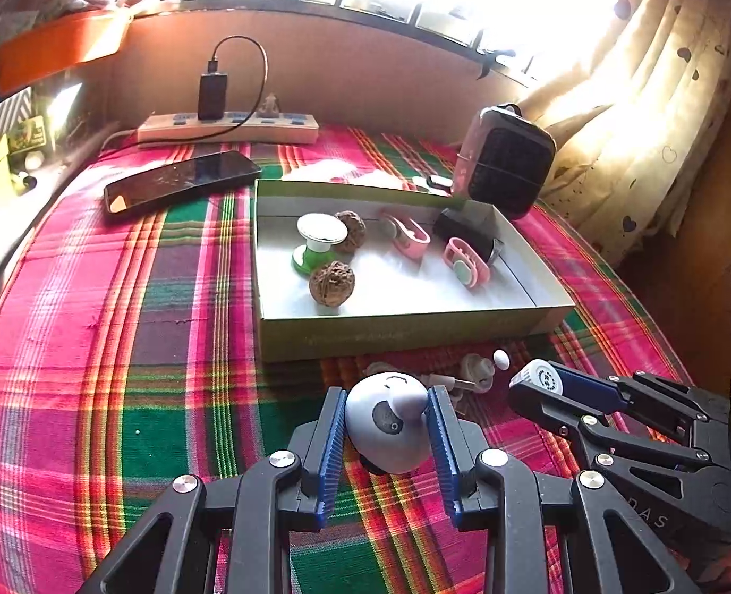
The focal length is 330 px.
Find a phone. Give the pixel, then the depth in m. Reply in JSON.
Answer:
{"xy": [181, 180], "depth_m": 0.263}

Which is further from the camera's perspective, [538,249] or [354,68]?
[354,68]

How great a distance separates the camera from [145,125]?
326 mm

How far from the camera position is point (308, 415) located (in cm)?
15.7

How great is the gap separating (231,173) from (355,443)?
11.04 inches

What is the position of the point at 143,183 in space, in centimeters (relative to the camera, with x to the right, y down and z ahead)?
(-21.4, -11.0, 24.7)

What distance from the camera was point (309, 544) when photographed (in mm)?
111

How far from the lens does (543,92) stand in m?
0.48

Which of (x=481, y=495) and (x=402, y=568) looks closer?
(x=481, y=495)

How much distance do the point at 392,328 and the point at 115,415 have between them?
159 millimetres

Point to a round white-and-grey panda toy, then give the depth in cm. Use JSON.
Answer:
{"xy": [390, 422], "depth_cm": 10.9}

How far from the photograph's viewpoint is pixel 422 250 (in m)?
0.27

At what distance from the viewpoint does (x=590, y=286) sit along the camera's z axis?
348mm

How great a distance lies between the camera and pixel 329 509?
0.07 meters

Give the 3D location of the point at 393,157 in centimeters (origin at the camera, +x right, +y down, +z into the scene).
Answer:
(3.9, -20.9, 45.8)

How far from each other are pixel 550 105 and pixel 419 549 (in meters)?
0.73

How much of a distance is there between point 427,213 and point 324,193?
0.10m

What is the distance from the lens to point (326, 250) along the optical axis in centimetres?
22.1

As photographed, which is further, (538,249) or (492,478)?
(538,249)
